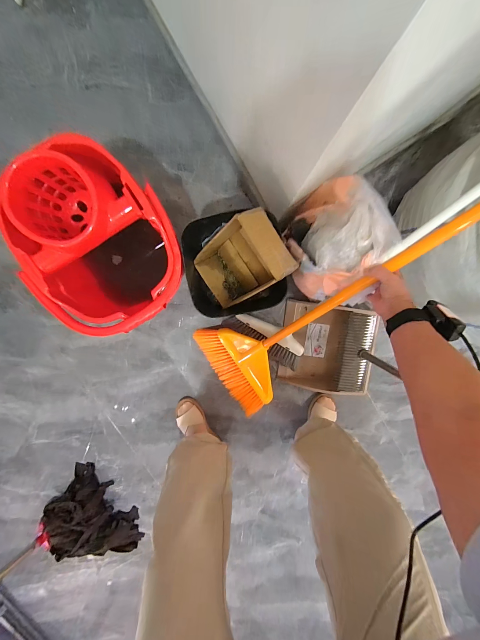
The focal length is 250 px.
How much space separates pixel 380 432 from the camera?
0.896 meters

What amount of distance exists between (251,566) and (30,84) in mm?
1704

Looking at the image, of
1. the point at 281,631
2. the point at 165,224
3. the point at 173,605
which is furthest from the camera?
the point at 281,631

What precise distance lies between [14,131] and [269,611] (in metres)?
1.921

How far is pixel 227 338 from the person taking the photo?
0.733 meters

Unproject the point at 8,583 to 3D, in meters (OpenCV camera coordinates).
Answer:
(-0.873, 0.991, 0.955)

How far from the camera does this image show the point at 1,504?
90.7 centimetres

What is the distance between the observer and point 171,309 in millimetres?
811

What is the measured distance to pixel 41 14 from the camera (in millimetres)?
702

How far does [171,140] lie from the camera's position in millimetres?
752

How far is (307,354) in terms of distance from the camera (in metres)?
0.847

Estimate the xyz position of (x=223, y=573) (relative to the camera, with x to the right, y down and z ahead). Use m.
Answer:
(-0.031, 0.470, 0.470)

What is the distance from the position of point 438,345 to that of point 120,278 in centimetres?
77.2

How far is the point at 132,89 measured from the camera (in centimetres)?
72.5

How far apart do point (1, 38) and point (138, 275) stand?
72.0cm

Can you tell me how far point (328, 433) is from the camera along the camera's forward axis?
2.350 ft

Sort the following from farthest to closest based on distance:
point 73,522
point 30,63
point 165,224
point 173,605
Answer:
point 73,522, point 30,63, point 165,224, point 173,605

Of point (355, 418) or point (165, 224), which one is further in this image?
point (355, 418)

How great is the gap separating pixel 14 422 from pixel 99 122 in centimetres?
100.0

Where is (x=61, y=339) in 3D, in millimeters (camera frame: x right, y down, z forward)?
(-581, 62, 825)

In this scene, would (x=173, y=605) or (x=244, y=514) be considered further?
(x=244, y=514)

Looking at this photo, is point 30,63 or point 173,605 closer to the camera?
point 173,605

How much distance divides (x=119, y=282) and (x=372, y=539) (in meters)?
0.827
